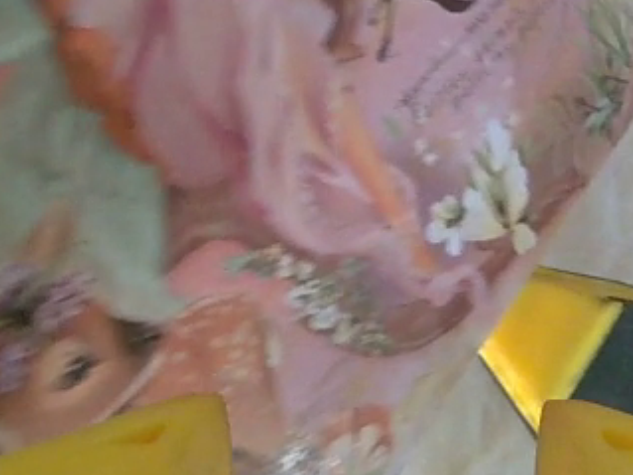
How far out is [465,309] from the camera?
0.565ft

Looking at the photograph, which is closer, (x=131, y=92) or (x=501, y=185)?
(x=131, y=92)

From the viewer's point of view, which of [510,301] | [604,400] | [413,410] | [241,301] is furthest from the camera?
[604,400]

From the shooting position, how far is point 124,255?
0.12 m

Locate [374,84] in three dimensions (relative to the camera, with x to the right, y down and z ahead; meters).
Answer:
(0.011, -0.030, 0.151)

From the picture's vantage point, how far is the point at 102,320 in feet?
0.38

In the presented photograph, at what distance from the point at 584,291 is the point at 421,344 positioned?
0.241ft

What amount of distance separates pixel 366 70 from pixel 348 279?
0.04m

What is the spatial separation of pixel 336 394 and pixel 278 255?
0.03 metres

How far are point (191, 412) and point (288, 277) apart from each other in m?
0.05

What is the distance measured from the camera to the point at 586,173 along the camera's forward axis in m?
0.20

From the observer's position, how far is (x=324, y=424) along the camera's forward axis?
5.78 inches

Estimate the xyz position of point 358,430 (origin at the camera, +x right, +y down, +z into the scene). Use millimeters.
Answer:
(8, 36, 152)

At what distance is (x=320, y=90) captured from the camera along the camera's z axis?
0.464 ft

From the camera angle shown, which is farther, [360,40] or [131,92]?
[360,40]

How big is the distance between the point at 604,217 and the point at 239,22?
29.3cm

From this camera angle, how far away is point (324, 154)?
14.3cm

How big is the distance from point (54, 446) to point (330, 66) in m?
0.09

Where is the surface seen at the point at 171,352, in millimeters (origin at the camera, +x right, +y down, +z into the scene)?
(-22, 17, 125)

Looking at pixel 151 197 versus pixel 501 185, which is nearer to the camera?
pixel 151 197

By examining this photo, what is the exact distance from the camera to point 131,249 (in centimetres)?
11.9

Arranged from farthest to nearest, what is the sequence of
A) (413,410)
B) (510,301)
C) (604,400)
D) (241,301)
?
1. (604,400)
2. (510,301)
3. (413,410)
4. (241,301)

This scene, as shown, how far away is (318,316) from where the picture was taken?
144mm
